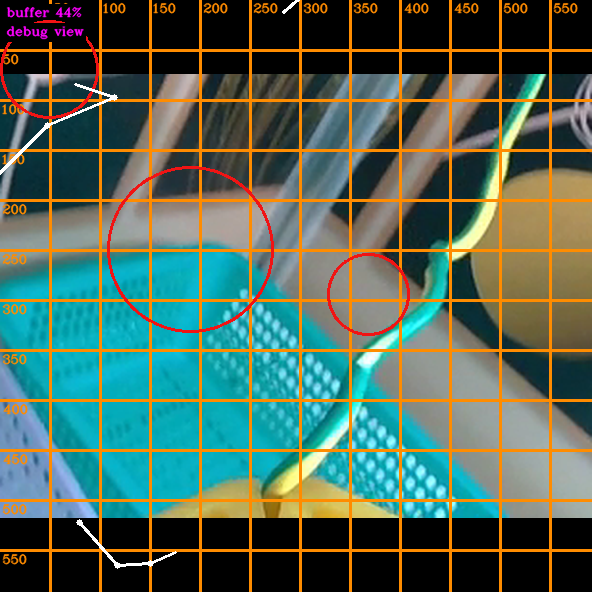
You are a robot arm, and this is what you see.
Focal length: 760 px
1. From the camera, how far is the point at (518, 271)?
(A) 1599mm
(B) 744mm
(B) 744mm
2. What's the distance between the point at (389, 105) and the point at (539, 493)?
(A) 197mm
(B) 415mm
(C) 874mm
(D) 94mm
(B) 415mm
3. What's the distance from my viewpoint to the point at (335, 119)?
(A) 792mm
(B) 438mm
(A) 792mm
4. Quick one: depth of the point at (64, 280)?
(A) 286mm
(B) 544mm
(B) 544mm
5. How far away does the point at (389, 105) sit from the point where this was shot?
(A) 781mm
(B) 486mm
(A) 781mm
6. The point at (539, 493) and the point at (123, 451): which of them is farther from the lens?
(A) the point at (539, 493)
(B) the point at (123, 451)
(A) the point at (539, 493)
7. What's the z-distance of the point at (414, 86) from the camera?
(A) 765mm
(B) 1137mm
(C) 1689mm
(A) 765mm
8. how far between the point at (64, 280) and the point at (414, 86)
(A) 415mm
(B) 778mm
(A) 415mm
